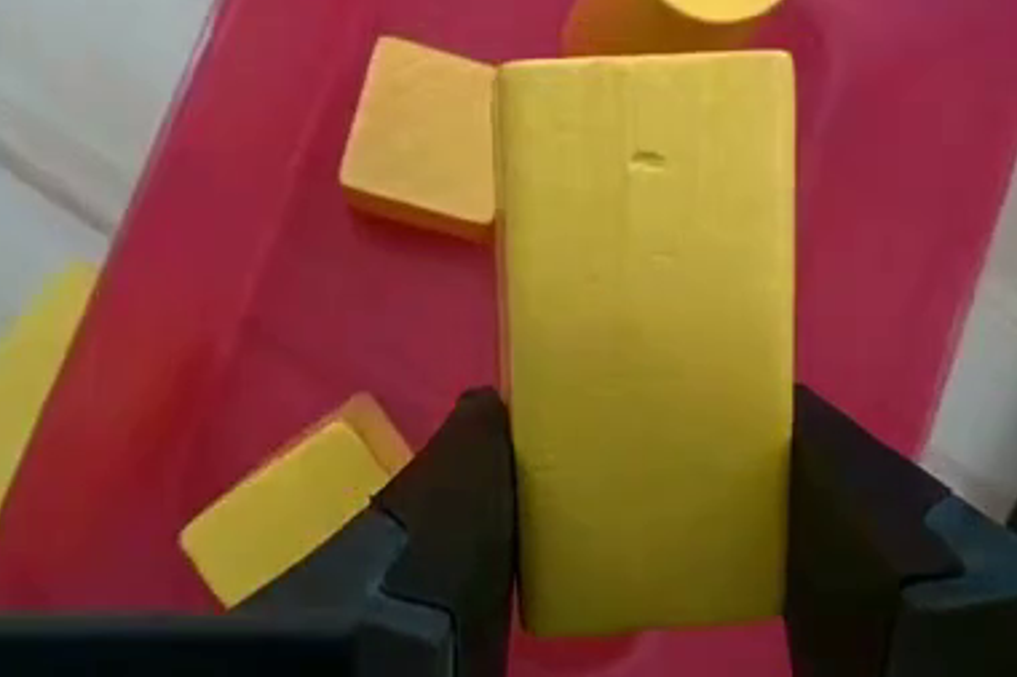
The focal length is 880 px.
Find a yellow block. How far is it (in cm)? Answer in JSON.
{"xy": [649, 137], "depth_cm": 8.5}
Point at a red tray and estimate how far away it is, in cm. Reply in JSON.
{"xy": [279, 306], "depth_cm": 18.8}
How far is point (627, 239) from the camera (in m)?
0.086
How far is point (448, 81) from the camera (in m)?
0.165
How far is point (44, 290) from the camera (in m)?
0.183
